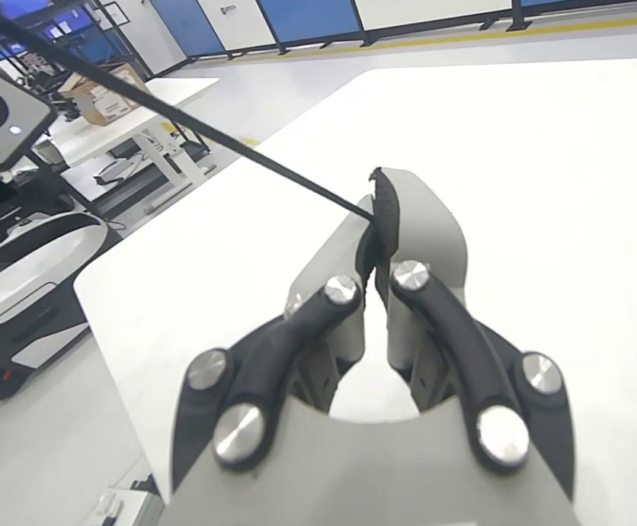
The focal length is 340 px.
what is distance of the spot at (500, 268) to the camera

23.7 centimeters

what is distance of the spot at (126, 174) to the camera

235.7 centimeters

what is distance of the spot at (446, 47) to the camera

183.2 centimeters

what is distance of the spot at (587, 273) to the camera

20.1 centimeters

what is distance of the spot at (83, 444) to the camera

135.3 centimeters

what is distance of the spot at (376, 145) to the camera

40.6 centimeters

